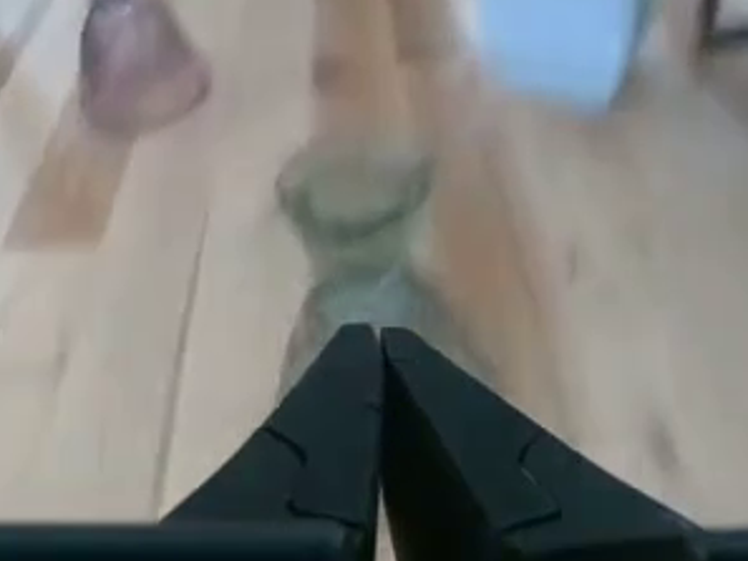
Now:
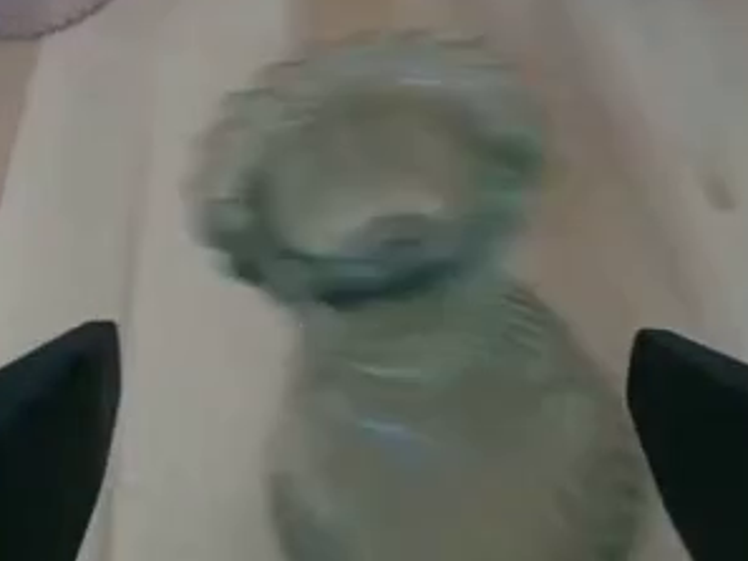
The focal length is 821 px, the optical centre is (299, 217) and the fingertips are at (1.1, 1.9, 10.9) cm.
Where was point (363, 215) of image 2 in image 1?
[352, 205]
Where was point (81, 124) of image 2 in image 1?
[160, 197]
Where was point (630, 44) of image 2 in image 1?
[533, 179]
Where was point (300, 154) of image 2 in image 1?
[324, 178]
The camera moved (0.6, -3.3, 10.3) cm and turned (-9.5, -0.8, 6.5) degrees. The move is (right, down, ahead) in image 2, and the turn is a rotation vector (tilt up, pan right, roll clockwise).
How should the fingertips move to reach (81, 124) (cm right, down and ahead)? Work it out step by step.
Match in image 1: (160, 197)
Lens distortion: small
Without the rotation = (160, 197) rotated by (9.5, 0.8, -6.5) degrees = (160, 75)
Shift in x = 160 - 81 = 79 px
Pixels from centre = 160 - 299 = -139 px
Depth = (focal length * move right - pixels from centre * move ahead) / shift = (821 * 0.6 - (-139) * 10.3) / 79 = (492.6 - (-1431.7)) / 79 = 1924.3 / 79 = 24.4 cm
Right of the camera = (x - centre x) * depth / focal length = (81 - 299) * 24.4 / 821 = -6.5 cm
Down from the camera = (y - centre y) * depth / focal length = (124 - 217) * 24.4 / 821 = -2.8 cm
Offset = (right, down, depth) - fingertips = (-6.5, -2.8, 24.4) - (1.1, 1.9, 10.9) = (-7.6, -4.7, 13.5) cm
Between the fingers? no
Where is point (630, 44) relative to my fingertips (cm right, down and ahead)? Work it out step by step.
Match in image 1: (533, 179)
Lens distortion: small
Without the rotation = (533, 179) rotated by (9.5, 0.8, -6.5) degrees = (538, 12)
Shift in x = 538 - 630 = -92 px
Pixels from centre = 538 - 299 = 239 px
Depth = (focal length * move right - pixels from centre * move ahead) / shift = (821 * 0.6 - 239 * 10.3) / (-92) = (492.6 - 2461.7) / (-92) = -1969.1 / (-92) = 21.4 cm
Right of the camera = (x - centre x) * depth / focal length = (630 - 299) * 21.4 / 821 = 8.6 cm
Down from the camera = (y - centre y) * depth / focal length = (44 - 217) * 21.4 / 821 = -4.5 cm
Offset = (right, down, depth) - fingertips = (8.6, -4.5, 21.4) - (1.1, 1.9, 10.9) = (7.5, -6.4, 10.5) cm
Between the fingers? no
